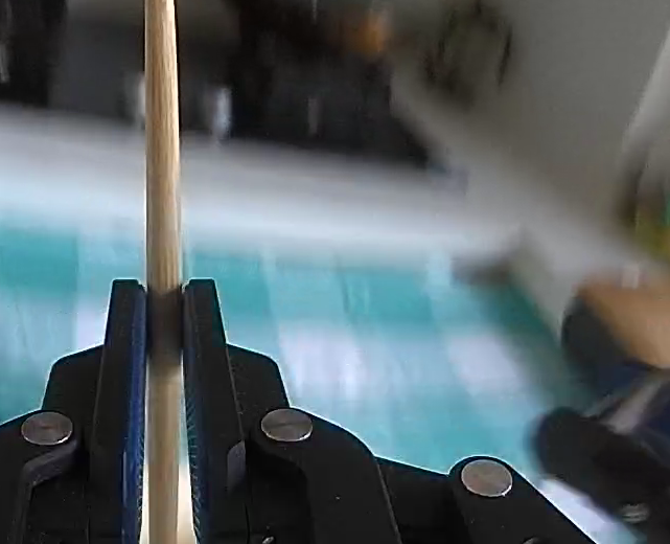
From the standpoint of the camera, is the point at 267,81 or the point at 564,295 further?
the point at 267,81

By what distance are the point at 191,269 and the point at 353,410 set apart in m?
0.194

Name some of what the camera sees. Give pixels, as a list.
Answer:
- slender light wooden chopstick (159,113)

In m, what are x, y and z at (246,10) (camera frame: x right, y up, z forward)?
(-0.104, 0.324, 0.754)

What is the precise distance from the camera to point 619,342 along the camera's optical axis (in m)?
0.624

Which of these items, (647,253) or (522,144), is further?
(522,144)

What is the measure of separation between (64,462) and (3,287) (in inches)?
17.41

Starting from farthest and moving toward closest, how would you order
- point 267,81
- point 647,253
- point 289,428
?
point 647,253 → point 267,81 → point 289,428

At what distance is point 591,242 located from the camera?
0.825 meters

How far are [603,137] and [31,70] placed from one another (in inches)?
32.02

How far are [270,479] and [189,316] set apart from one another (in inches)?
1.62

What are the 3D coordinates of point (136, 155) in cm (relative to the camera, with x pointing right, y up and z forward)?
(-19.1, 11.2, 59.5)

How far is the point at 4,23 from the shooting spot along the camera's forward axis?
25.24 inches

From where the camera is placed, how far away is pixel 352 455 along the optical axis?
84 millimetres

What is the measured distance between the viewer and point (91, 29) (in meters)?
0.821

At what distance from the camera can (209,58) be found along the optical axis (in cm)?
87.2

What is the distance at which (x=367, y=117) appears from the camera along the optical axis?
2.858 feet

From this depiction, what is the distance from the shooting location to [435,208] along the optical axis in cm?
73.5
